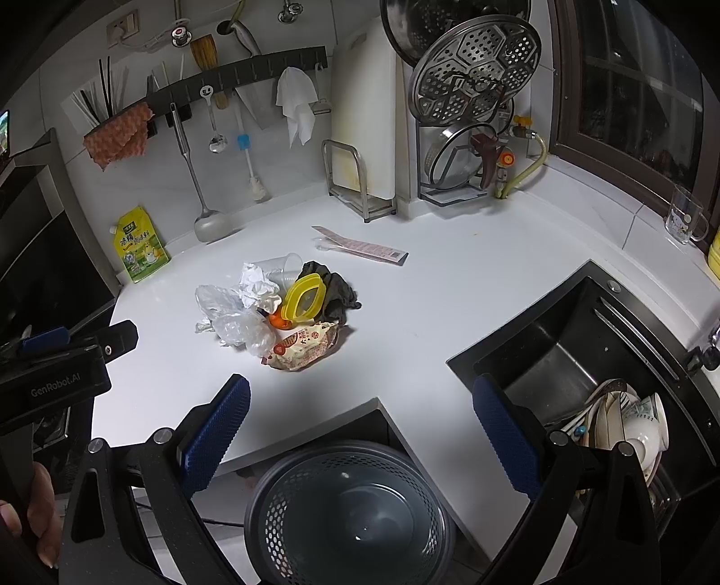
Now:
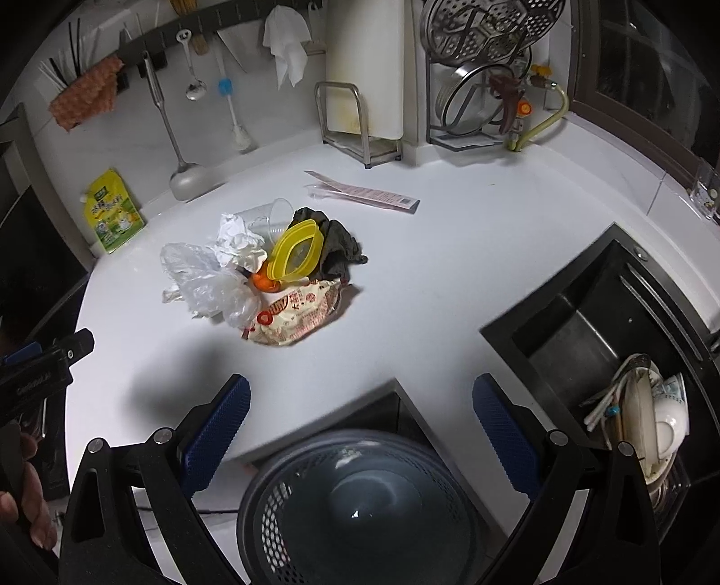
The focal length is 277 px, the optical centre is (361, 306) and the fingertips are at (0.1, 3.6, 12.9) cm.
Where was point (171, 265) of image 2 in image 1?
[204, 303]
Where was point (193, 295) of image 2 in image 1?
[224, 329]
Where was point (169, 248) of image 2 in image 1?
[202, 289]
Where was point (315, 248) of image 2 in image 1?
[319, 296]
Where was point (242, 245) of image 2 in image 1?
[262, 291]
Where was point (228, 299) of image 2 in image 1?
[251, 334]
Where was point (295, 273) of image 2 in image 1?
[303, 316]
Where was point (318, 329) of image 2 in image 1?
[320, 359]
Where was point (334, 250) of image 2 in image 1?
[334, 298]
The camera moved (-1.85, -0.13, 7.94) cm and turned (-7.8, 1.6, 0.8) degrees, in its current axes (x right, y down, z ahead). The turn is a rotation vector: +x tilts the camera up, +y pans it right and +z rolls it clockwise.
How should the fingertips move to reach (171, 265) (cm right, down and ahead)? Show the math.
Same point in image 1: (204, 303)
Lens distortion: too large to triangulate
Depth: about 24.6 cm
Right of the camera: about -20.5 cm
Down from the camera: about -4.5 cm
From the fingertips = (right, down, depth) - fingertips = (-20.5, -4.5, 24.6) - (0.1, 3.6, 12.9) = (-20.6, -8.1, 11.7) cm
Would the fingertips close on that exact spot? no
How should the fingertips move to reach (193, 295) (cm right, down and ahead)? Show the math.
Same point in image 1: (224, 329)
Lens distortion: too large to triangulate
Depth: about 23.3 cm
Right of the camera: about -16.3 cm
Down from the camera: about -1.1 cm
From the fingertips = (right, down, depth) - fingertips = (-16.3, -1.1, 23.3) - (0.1, 3.6, 12.9) = (-16.4, -4.7, 10.4) cm
Would the fingertips close on that exact spot? no
